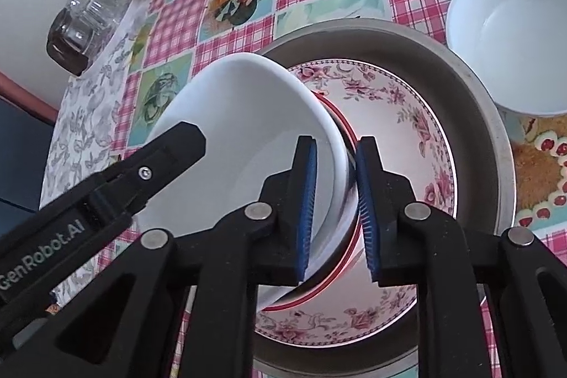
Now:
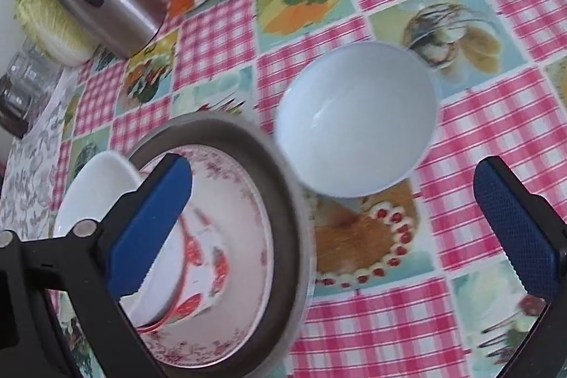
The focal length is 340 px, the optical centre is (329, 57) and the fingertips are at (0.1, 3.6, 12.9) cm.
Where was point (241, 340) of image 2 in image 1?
[400, 305]
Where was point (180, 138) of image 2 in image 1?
[317, 50]
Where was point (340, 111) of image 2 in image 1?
[511, 21]
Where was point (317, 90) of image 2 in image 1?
out of view
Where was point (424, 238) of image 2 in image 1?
out of view
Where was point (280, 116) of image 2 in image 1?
[448, 23]
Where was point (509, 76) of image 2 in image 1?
out of view
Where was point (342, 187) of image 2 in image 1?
[525, 106]
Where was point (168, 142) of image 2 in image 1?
[298, 56]
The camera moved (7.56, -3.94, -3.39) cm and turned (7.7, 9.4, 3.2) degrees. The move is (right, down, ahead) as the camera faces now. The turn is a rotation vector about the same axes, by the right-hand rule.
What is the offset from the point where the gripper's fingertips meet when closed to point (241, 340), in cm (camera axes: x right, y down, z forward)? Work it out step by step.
Match in image 1: (400, 305)
Lens distortion: too large to triangulate
Depth ≈ 14.7 cm
Right of the camera ≈ -5.3 cm
Down from the camera ≈ 17.1 cm
From the fingertips = (right, down, depth) - fingertips = (-5.3, 17.1, 14.7) - (0.1, 3.6, 12.9) = (-5.4, 13.5, 1.8) cm
Between the fingers? no
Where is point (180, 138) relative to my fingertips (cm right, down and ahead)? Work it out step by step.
Match in image 1: (317, 50)
Lens distortion: too large to triangulate
Depth ≈ 26.7 cm
Right of the camera ≈ -12.8 cm
Down from the camera ≈ 7.0 cm
From the fingertips = (right, down, depth) - fingertips = (-12.8, 7.0, 26.7) - (0.1, 3.6, 12.9) = (-12.9, 3.4, 13.8) cm
Between the fingers? no
